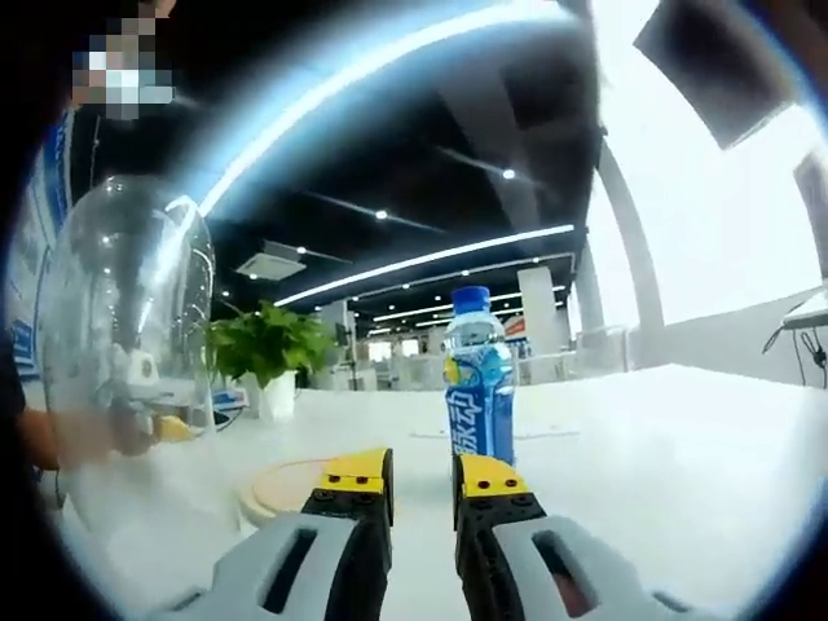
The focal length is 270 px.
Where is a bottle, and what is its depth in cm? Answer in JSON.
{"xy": [479, 356], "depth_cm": 24.3}
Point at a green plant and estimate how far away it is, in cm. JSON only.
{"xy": [268, 342], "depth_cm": 58.7}
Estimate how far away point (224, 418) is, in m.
0.560
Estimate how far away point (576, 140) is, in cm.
223.2
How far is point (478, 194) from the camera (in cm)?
317.0
